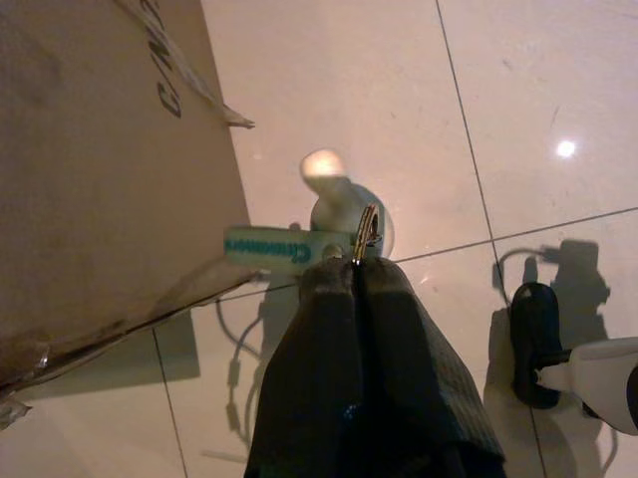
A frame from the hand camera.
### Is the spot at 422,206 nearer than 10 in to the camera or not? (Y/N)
N.

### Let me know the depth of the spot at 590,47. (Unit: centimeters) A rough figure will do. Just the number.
61

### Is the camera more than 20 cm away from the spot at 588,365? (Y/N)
Y.

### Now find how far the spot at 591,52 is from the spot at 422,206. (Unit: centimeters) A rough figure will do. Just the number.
35

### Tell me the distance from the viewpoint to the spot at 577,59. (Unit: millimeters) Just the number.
611

